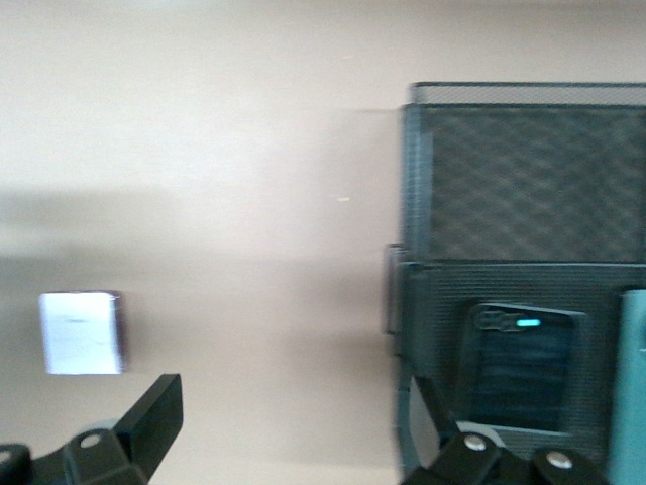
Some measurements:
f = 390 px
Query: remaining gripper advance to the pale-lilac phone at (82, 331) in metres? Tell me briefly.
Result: Something like 0.230 metres.
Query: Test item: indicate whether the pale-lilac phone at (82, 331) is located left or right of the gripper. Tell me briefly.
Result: Should be left.
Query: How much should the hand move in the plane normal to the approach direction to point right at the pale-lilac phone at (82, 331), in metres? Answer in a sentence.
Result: It's 0.236 metres to the left and 0.057 metres down.
